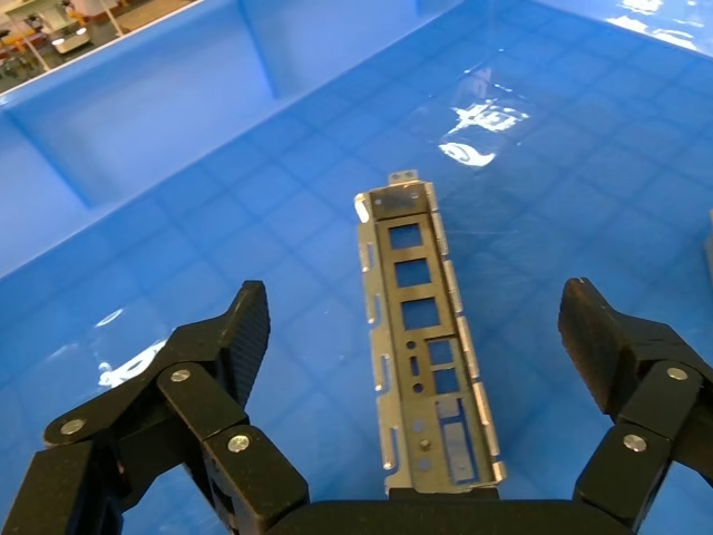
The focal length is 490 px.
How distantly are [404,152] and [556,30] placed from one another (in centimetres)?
15.0

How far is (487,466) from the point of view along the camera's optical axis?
162 millimetres

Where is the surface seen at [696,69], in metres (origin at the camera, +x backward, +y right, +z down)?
(-0.272, 0.200, -0.116)

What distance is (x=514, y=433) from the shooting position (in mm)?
173

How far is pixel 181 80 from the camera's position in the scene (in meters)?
0.27

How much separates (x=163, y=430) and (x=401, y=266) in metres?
0.14

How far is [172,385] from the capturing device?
108 mm

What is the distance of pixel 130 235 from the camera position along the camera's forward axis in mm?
275

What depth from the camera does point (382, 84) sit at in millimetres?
319

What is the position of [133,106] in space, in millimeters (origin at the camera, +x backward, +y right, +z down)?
(-264, -118, -85)

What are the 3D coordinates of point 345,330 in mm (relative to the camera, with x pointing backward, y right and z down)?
(-213, -4, 28)

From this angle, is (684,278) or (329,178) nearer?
(684,278)

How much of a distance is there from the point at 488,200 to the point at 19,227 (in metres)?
0.24

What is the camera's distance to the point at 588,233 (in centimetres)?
21.8

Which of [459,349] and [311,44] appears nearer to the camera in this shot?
[459,349]

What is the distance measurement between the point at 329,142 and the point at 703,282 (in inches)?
8.14

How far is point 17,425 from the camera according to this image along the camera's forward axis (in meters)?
0.22

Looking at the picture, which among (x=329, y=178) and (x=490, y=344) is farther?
(x=329, y=178)

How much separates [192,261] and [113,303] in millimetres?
43

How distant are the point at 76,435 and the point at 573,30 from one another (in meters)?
0.35

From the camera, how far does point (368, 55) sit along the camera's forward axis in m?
0.34
